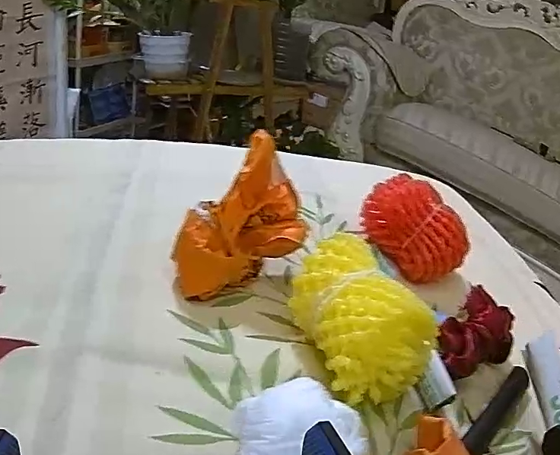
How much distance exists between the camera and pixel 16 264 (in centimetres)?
22.1

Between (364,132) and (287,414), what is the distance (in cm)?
170.1

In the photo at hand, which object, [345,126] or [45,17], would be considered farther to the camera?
[345,126]

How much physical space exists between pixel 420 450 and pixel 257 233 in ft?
0.440

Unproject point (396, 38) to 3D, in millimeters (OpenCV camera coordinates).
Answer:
(653, -1002, 2287)

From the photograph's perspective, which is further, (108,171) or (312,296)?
(108,171)

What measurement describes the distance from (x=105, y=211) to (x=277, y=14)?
1.299 meters

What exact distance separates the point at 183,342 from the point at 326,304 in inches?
2.54

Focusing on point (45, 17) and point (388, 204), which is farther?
point (45, 17)

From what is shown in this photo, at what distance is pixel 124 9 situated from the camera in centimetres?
123.5

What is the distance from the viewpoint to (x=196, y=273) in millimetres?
220

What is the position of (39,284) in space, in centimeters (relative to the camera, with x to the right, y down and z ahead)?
(-12.0, 2.6, 21.1)

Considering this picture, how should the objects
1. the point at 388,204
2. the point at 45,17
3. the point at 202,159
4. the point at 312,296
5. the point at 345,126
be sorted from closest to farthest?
the point at 312,296
the point at 388,204
the point at 202,159
the point at 45,17
the point at 345,126

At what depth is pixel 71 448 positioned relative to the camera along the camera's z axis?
13.7 centimetres

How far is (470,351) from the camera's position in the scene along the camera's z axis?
0.670 ft

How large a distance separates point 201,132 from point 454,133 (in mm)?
895

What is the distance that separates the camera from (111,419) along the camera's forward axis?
153mm

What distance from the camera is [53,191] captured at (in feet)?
0.986

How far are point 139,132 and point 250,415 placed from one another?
64.23 inches

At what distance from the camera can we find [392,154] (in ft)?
5.624

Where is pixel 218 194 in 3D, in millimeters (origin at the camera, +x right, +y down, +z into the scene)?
(-44, -24, 340)

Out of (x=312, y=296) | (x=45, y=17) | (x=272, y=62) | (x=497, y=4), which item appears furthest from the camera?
(x=497, y=4)

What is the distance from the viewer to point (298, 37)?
144.0 cm
